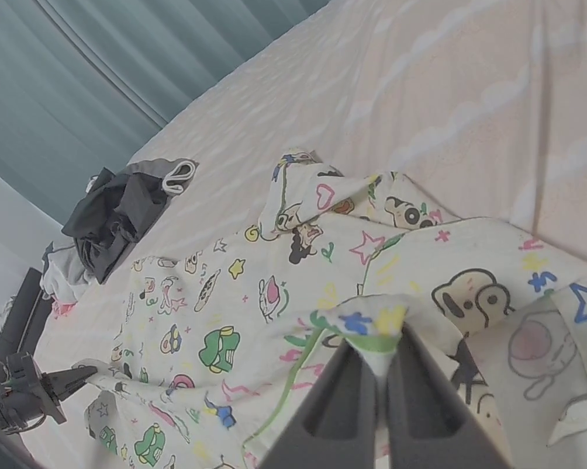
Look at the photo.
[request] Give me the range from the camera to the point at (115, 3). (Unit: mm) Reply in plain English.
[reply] The camera is separated from the point at (115, 3) by 1149 millimetres.
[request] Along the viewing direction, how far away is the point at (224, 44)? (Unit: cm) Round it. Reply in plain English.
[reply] The point at (224, 44) sits 131 centimetres from the camera.
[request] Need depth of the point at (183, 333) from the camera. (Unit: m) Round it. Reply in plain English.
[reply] The point at (183, 333) has a depth from the camera of 0.34 metres.
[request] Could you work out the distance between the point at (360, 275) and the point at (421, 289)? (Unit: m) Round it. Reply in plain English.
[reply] A string stretched from the point at (360, 275) to the point at (421, 289) would measure 0.05 metres.
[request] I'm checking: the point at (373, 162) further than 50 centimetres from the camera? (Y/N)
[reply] N
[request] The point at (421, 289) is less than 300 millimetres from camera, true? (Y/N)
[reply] Y
